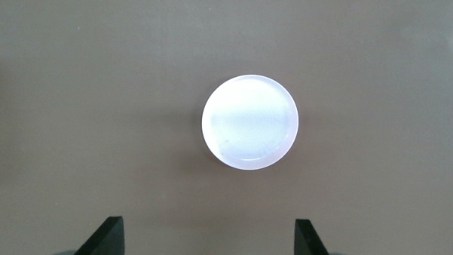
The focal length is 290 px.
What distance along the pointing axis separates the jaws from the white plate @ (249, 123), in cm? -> 41.2
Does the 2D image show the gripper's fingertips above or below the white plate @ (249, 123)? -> below
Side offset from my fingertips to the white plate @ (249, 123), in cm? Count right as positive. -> +5.1
